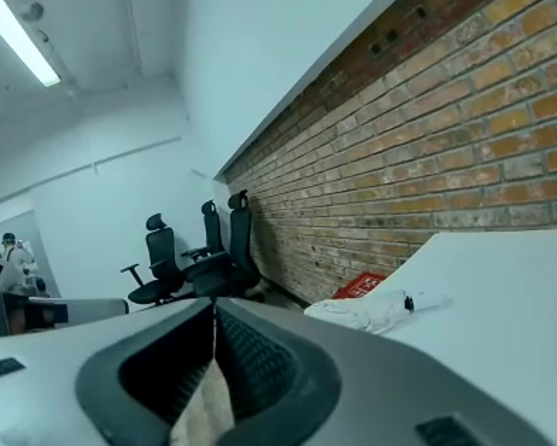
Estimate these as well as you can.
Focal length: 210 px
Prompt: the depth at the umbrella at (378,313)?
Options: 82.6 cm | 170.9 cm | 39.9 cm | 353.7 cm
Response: 39.9 cm

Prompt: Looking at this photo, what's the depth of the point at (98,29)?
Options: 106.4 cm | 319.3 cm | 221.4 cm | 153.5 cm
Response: 106.4 cm

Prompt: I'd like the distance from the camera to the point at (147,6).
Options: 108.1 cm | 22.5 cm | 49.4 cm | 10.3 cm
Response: 108.1 cm

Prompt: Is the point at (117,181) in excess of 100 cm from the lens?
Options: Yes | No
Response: Yes

